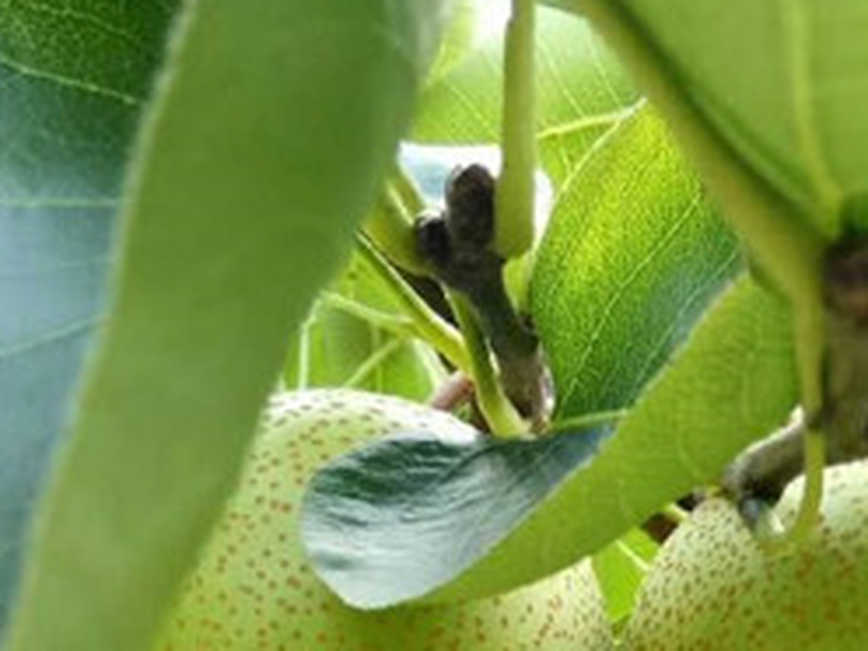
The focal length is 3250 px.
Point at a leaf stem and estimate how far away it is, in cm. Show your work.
Position in the image: (484, 376)
Opposite edges: (456, 295), (509, 435)
Size in the image = √((509 − 456)² + (435 − 295)²) = 150 px
Actual size ≈ 2.3 cm
Distance = focal length × actual size ÷ size in the image = 3250 × 2.3 ÷ 150 = 49.8 cm
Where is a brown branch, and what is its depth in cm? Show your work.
Position in the image: (484, 285)
Opposite edges: (446, 183), (540, 425)
Size in the image = √((540 − 446)² + (425 − 183)²) = 260 px
Actual size ≈ 3.7 cm
Distance = focal length × actual size ÷ size in the image = 3250 × 3.7 ÷ 260 = 46.2 cm
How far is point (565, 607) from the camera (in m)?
0.468
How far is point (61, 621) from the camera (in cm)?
29.0
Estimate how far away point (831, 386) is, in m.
0.355
